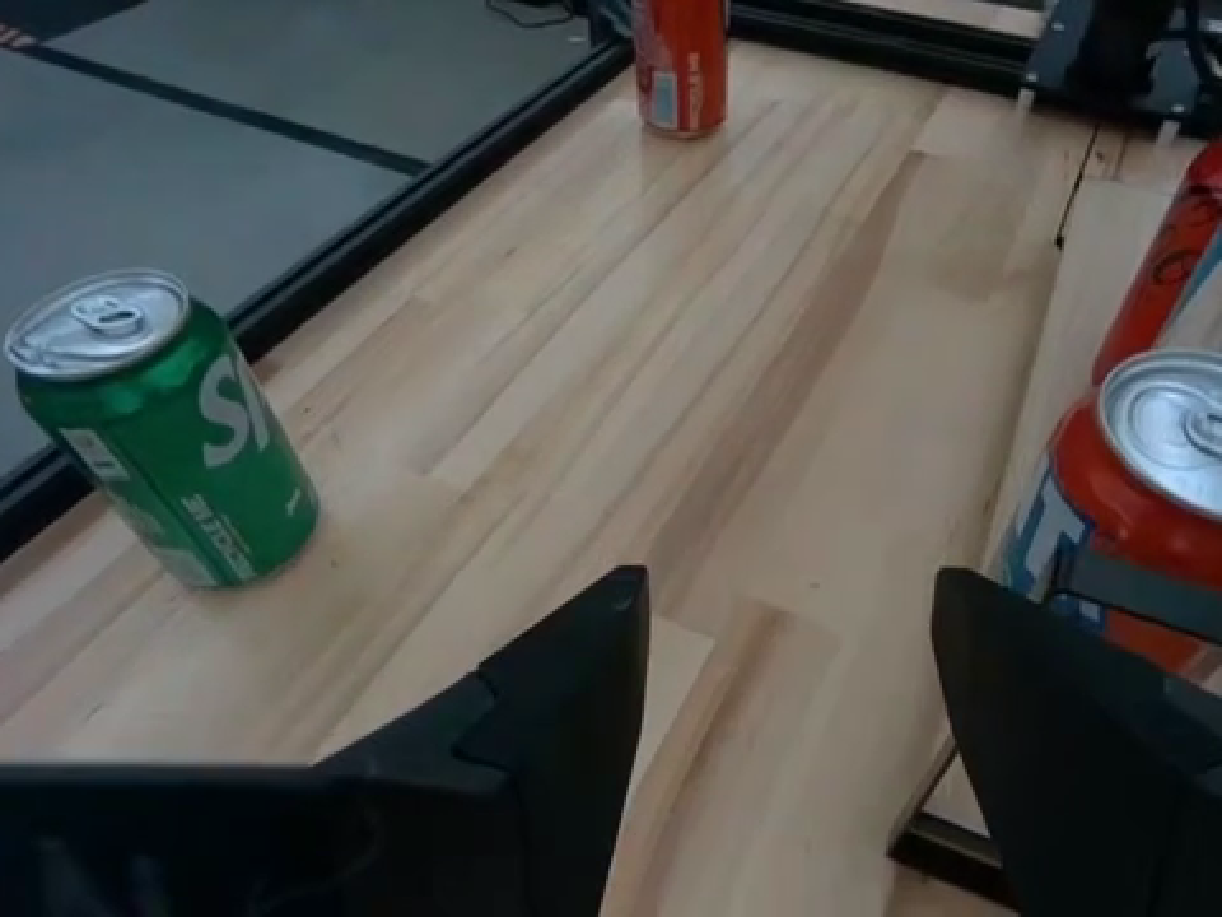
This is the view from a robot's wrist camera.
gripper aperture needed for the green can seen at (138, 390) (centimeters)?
About 6.7cm across.
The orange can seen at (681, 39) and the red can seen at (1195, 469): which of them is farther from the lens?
It's the orange can.
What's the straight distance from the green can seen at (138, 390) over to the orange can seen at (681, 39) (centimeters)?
Looks like 41.3cm.
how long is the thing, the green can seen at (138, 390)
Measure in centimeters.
I'd guess 12.8cm.
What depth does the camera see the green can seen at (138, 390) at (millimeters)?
Approximately 267mm.
